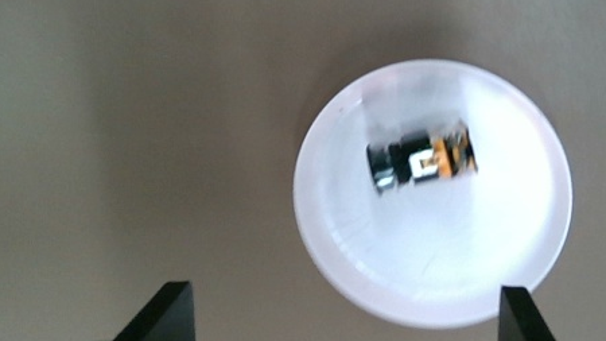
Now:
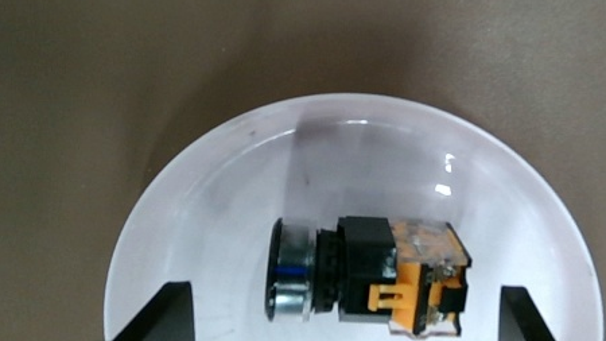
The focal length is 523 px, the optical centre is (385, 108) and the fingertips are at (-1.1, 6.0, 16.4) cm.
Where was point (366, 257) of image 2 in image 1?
[416, 148]
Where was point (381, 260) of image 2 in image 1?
[424, 146]
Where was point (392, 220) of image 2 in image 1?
[429, 128]
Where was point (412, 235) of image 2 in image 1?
[439, 130]
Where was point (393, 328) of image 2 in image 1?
[442, 178]
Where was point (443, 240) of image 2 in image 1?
[455, 127]
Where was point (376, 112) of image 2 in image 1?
[398, 74]
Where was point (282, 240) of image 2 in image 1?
[371, 155]
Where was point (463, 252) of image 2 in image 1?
[465, 128]
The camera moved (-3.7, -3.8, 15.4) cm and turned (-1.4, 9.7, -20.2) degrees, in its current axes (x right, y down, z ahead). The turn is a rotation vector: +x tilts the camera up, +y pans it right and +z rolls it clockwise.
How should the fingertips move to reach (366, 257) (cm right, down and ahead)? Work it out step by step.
Match in image 1: (416, 148)
Lens distortion: small
Corrected for the turn = (416, 148) rotated by (1.4, -9.7, 20.2) degrees = (315, 128)
Disparity in y = 128 - 257 = -129 px
Pixels from centre = 128 - 108 = 20 px
Depth = (focal length × move down - pixels from centre × move ahead) / disparity = (523 × (-3.8) - 20 × 15.4) / (-129) = (-1987.4 - 308) / (-129) = -2295.4 / (-129) = 17.8 cm
Right of the camera = (x - centre x) × depth / focal length = (366 - 385) × 17.8 / 523 = -0.6 cm
Down from the camera = (y - centre y) × depth / focal length = (257 - 108) × 17.8 / 523 = 5.1 cm
From the fingertips = (right, down, depth) - fingertips = (-0.6, 5.1, 17.8) - (-1.1, 6.0, 16.4) = (0.5, -0.9, 1.4) cm
Would the fingertips close on that exact spot? no
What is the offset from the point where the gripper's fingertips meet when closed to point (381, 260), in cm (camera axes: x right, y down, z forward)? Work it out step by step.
Match in image 1: (424, 146)
Lens distortion: small
Corrected for the turn = (424, 146) rotated by (1.4, -9.7, 20.2) degrees = (324, 129)
Disparity in y = 129 - 260 = -131 px
Pixels from centre = 129 - 108 = 21 px
Depth = (focal length × move down - pixels from centre × move ahead) / disparity = (523 × (-3.8) - 21 × 15.4) / (-131) = (-1987.4 - 323.4) / (-131) = -2310.8 / (-131) = 17.6 cm
Right of the camera = (x - centre x) × depth / focal length = (381 - 385) × 17.6 / 523 = -0.1 cm
Down from the camera = (y - centre y) × depth / focal length = (260 - 108) × 17.6 / 523 = 5.1 cm
From the fingertips = (right, down, depth) - fingertips = (-0.1, 5.1, 17.6) - (-1.1, 6.0, 16.4) = (1.0, -0.9, 1.2) cm
Would the fingertips close on that exact spot? maybe
